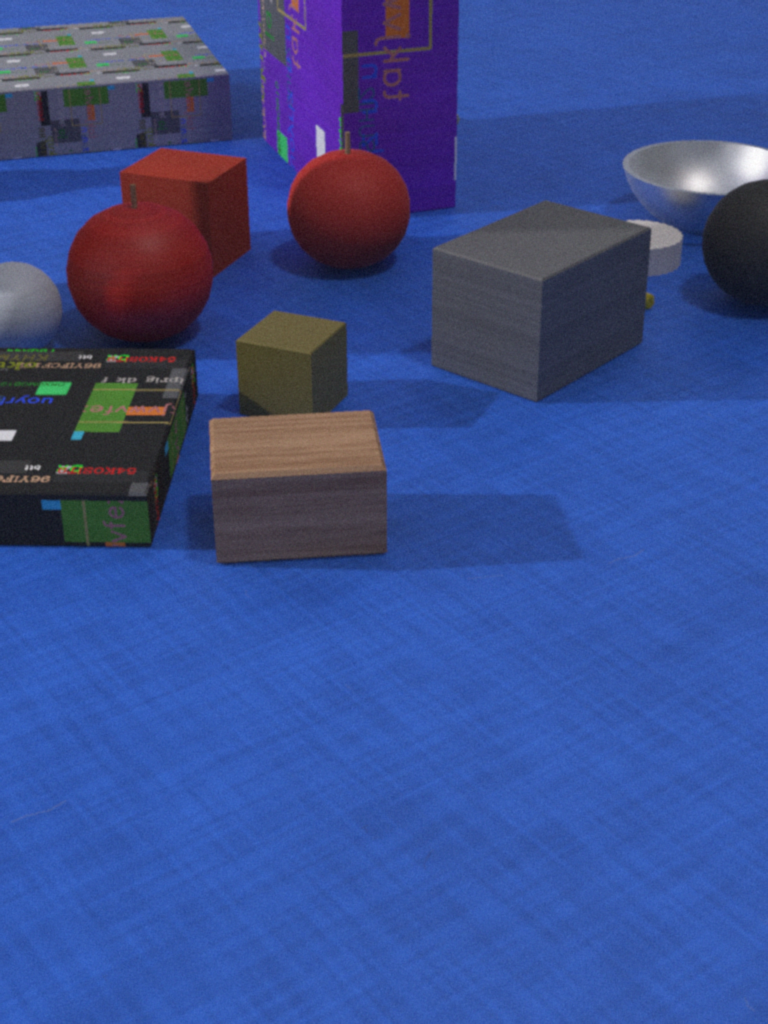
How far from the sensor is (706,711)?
460 mm

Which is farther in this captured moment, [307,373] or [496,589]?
[307,373]

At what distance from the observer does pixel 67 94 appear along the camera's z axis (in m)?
0.912

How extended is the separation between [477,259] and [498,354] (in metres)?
0.040

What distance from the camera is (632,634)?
49.4cm

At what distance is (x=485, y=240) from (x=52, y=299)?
0.184 meters

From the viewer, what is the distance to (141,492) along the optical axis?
531 millimetres

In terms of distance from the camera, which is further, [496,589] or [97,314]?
[97,314]

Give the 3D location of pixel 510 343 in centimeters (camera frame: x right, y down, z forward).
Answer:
(5.1, -6.8, 63.4)

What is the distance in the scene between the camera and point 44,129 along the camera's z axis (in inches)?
36.12

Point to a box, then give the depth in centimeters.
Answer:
[539,298], 61.5 centimeters

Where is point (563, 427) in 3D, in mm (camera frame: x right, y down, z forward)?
(71, -33, 618)

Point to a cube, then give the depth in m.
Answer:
(292,365), 0.608 m

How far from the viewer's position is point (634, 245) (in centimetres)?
65.5

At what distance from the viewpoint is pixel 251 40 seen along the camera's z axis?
117.1cm

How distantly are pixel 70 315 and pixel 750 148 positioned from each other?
14.68 inches

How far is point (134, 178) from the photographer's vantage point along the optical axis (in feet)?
2.456

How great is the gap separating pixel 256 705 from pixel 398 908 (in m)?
0.093

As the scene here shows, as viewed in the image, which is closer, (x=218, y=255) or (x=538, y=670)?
(x=538, y=670)
